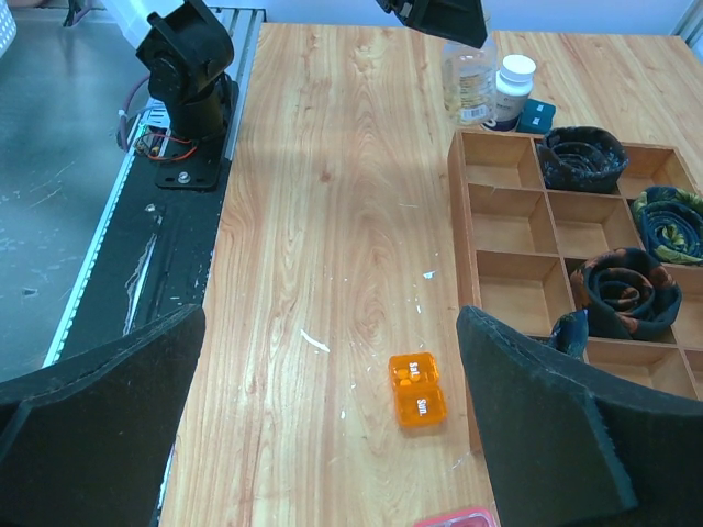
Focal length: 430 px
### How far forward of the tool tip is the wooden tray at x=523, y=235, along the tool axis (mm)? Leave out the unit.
244

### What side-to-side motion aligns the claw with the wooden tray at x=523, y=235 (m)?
right 0.200

